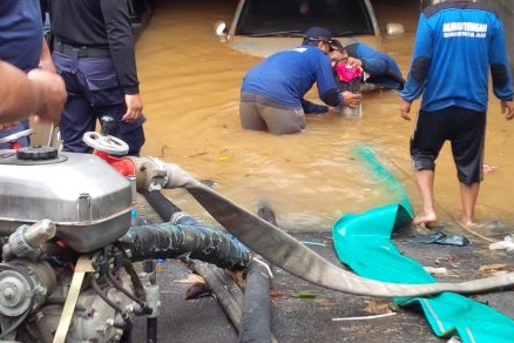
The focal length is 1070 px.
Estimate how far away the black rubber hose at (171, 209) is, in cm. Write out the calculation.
Edge pixels: (146, 191), (192, 225)
Actual size ≈ 29.3 cm
Size in the image = √((192 - 146)² + (225 - 191)²) = 57 px
Depth = focal length × actual size / size in the image = 1070 × 29.3 / 57 = 550.0 cm
